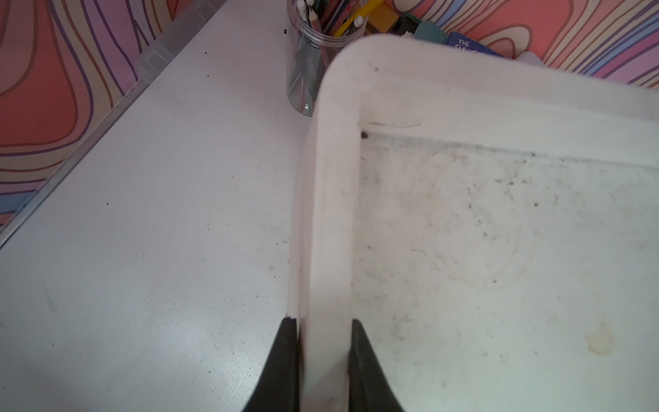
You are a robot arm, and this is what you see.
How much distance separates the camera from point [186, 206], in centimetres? 31.5 centimetres
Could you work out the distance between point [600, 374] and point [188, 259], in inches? 15.0 inches
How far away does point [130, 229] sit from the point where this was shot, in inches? 11.8 inches
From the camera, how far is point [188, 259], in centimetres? 30.6 centimetres
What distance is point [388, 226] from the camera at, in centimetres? 10.7 centimetres
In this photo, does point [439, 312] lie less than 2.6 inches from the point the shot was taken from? no
